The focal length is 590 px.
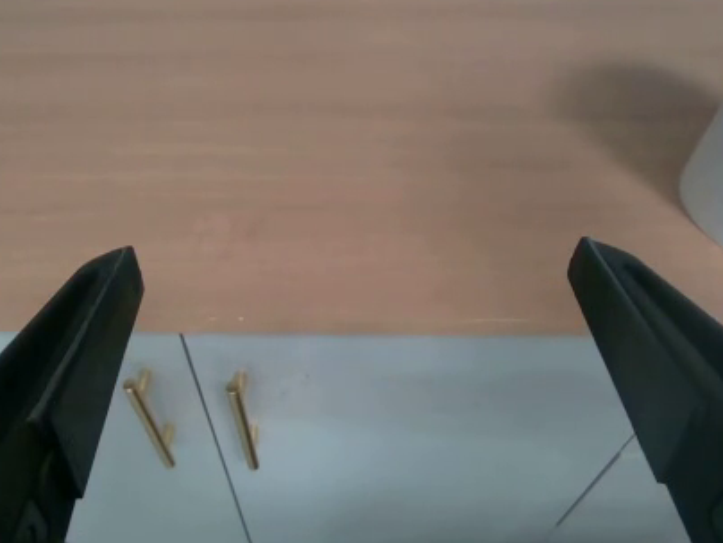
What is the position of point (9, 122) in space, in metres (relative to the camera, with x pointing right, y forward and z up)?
(-0.336, 0.535, 0.143)

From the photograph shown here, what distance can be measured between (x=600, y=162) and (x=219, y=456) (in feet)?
1.57

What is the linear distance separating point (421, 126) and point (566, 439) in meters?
0.35

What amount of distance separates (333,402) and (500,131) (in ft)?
0.98

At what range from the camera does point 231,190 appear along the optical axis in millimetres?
488

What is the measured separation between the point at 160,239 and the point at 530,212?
0.30 meters

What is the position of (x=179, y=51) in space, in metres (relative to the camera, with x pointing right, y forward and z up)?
(-0.201, 0.638, 0.244)

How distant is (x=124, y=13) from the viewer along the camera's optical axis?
693mm

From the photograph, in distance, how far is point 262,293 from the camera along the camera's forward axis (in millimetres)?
417

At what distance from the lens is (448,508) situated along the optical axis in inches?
31.10

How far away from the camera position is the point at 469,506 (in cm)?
78.4

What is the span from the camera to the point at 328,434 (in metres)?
0.58

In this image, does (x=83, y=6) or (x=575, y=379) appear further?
(x=83, y=6)

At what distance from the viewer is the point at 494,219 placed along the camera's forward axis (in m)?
0.48

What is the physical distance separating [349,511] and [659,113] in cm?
61.1

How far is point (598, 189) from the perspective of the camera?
521 millimetres

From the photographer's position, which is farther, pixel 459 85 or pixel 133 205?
pixel 459 85

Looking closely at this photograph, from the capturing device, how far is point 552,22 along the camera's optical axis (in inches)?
28.95

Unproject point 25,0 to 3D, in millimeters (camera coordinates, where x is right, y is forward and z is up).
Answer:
(-421, 706, 341)

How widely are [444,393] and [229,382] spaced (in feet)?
0.60

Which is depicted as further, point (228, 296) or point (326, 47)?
point (326, 47)
